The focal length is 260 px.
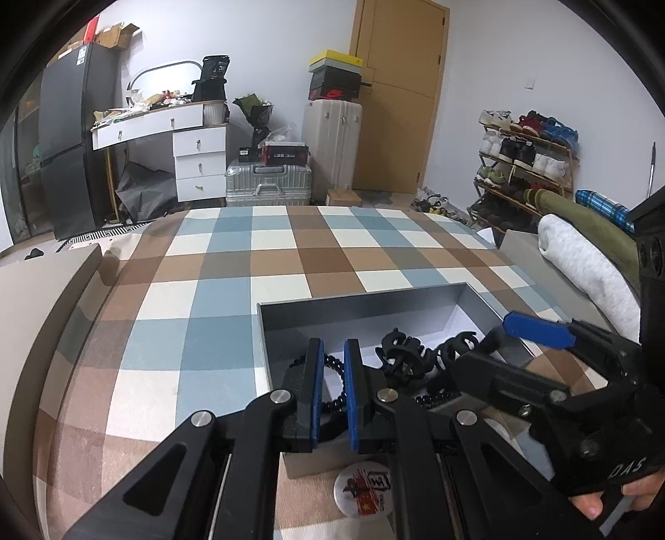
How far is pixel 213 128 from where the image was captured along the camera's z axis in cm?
116.8

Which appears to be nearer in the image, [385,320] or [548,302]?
[385,320]

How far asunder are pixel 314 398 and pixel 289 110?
2000mm

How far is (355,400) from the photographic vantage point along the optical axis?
0.076 m

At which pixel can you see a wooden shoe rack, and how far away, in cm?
(524, 166), 98.8 cm

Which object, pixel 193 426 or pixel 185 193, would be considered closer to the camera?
pixel 193 426

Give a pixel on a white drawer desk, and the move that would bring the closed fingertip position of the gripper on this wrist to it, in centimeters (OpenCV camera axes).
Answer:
[195, 158], offset (-82.3, -79.3, 111.8)

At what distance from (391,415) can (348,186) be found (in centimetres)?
169.3

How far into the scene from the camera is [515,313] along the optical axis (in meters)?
0.151

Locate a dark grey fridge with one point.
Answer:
(71, 137)

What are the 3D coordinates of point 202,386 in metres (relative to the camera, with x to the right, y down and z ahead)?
(-0.098, 0.077, 0.165)

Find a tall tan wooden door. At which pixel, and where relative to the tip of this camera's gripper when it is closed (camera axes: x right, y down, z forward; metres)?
(399, 96), offset (0.571, -1.639, 1.565)

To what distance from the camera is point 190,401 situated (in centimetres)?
15.3

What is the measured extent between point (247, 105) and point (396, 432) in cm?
182.1

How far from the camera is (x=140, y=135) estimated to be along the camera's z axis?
0.994m

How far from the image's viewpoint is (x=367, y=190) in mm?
2187

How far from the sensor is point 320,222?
0.431 meters

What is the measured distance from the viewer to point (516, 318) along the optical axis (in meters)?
0.148

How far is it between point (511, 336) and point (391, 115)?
223.9 centimetres

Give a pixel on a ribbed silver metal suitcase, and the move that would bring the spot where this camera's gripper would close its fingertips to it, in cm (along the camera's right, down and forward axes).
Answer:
[268,185], offset (-34.1, -56.3, 113.7)

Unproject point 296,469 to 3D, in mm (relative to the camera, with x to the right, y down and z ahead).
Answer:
(-19, 98, 110)
